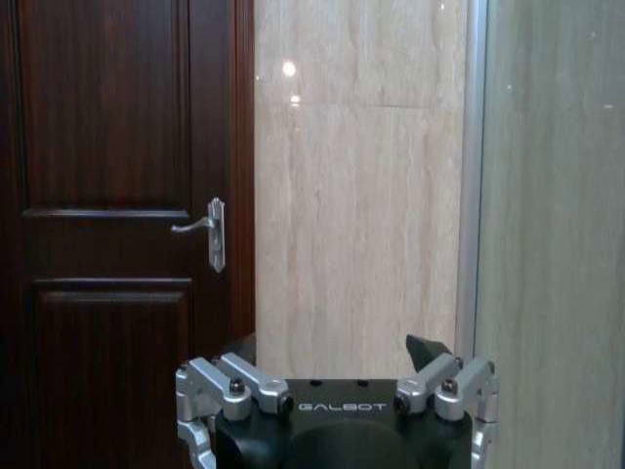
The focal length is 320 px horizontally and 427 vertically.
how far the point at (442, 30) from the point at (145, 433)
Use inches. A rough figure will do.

43 inches

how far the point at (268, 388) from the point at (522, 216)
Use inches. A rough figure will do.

25 inches

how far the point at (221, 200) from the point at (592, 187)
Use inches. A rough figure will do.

30 inches

